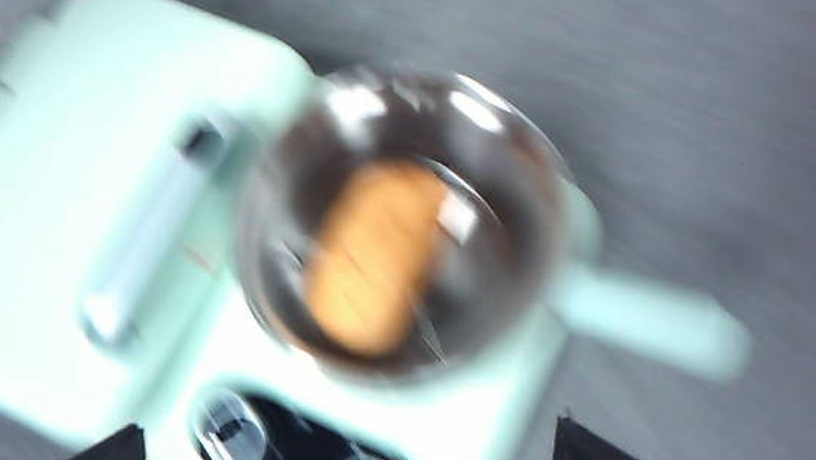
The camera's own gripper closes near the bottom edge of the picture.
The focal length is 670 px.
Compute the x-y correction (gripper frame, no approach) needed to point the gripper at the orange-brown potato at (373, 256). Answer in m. 0.010 m to the right, 0.026 m down
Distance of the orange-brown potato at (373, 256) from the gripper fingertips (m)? 0.183 m
